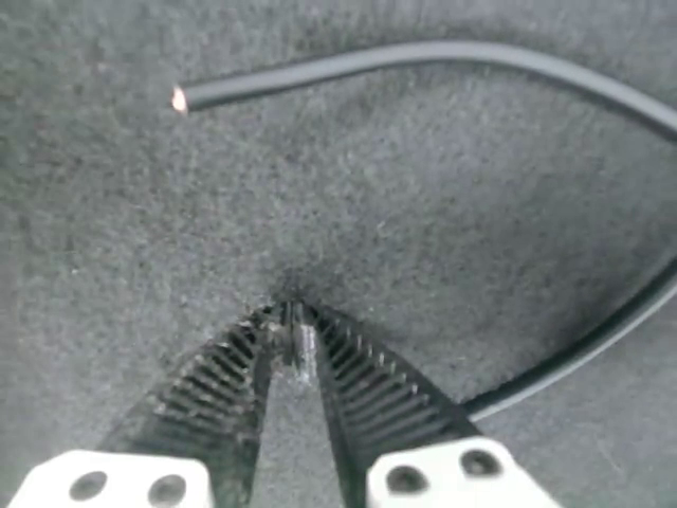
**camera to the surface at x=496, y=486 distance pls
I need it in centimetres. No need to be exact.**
Looks like 7 centimetres.

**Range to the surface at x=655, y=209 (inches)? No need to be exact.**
4 inches or so.

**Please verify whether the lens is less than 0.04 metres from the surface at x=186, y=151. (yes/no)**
No

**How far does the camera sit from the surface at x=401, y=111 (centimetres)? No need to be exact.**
Depth: 9 centimetres.

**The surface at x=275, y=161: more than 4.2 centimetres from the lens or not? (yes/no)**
Yes

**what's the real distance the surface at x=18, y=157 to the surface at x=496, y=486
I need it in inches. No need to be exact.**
Roughly 4 inches.

